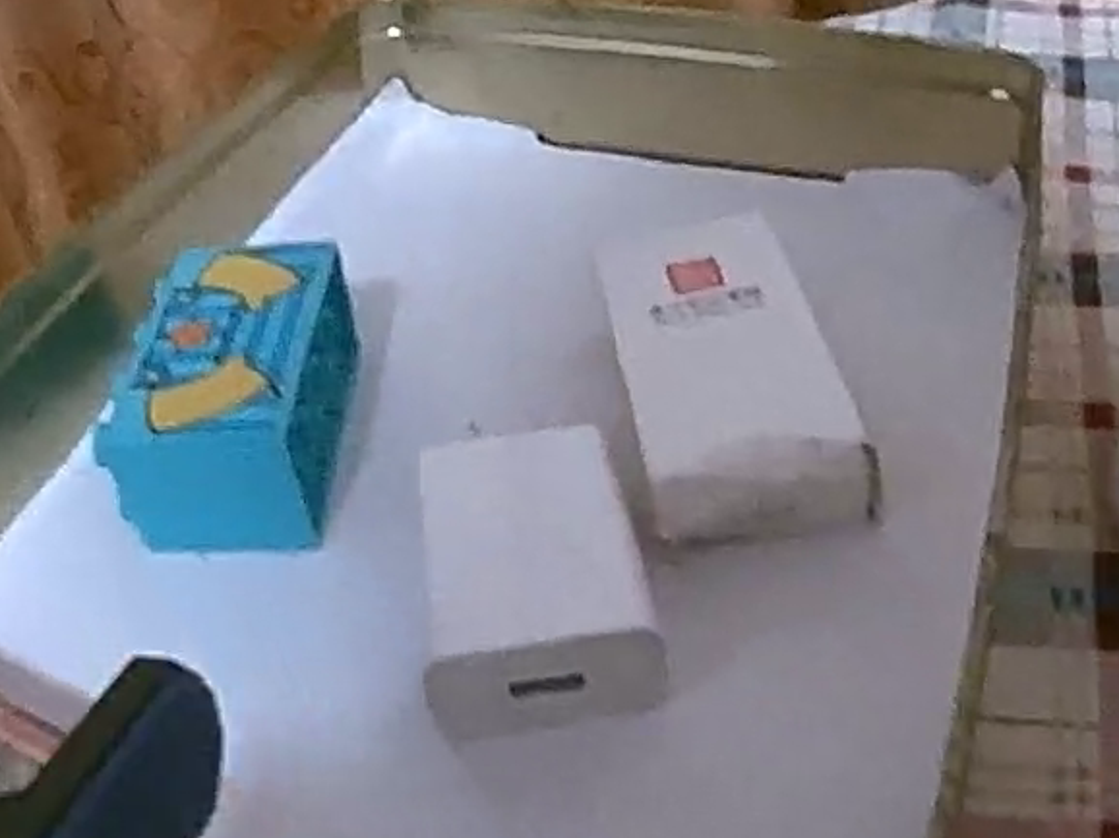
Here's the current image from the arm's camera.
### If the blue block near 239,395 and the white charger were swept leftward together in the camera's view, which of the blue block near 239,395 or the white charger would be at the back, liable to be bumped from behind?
The white charger

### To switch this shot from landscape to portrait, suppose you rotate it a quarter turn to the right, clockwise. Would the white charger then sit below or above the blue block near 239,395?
Below

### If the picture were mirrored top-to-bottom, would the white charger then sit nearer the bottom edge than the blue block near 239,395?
No

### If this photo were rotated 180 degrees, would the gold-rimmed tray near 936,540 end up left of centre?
Yes

